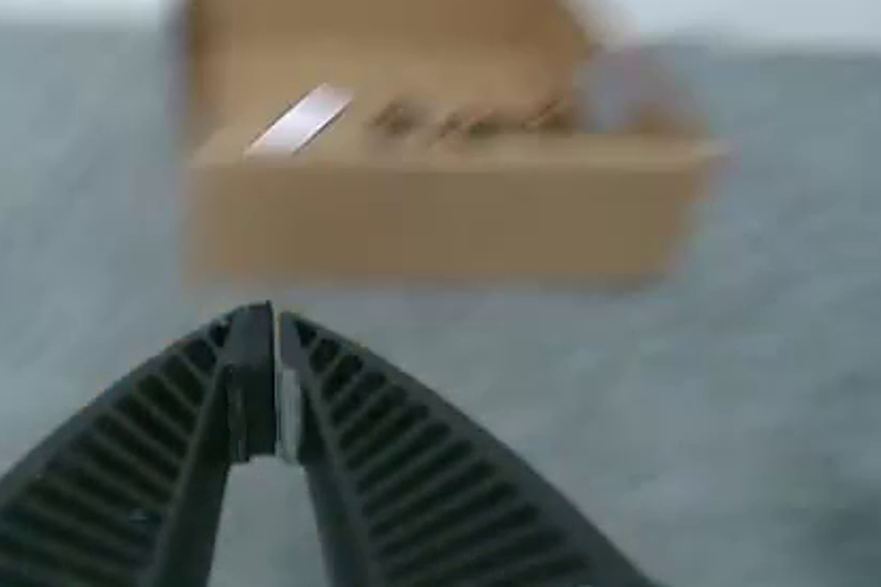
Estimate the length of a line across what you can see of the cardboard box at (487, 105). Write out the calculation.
Real span: about 21.7 cm
Endpoints: (188, 105), (684, 105)
Apparent span = 684 - 188 = 496 px
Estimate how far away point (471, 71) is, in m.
0.507
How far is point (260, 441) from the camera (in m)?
0.120
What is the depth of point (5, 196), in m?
0.383
